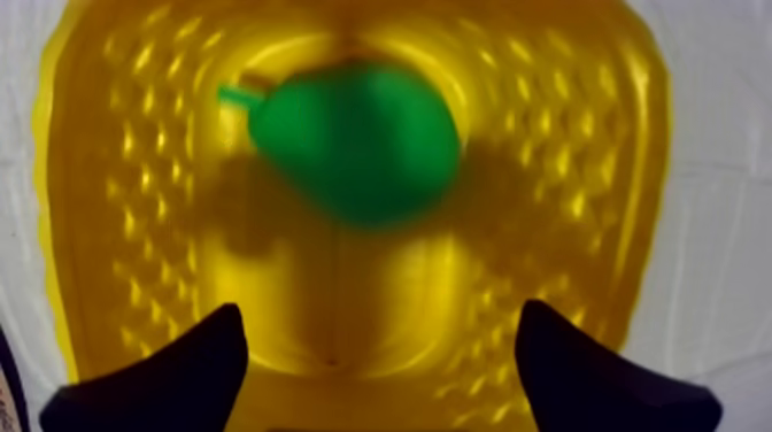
> To grasp the pear, what opening width is needed, in millimetres?
84 mm
> what depth is the pear at
Give it in millimetres.
191 mm
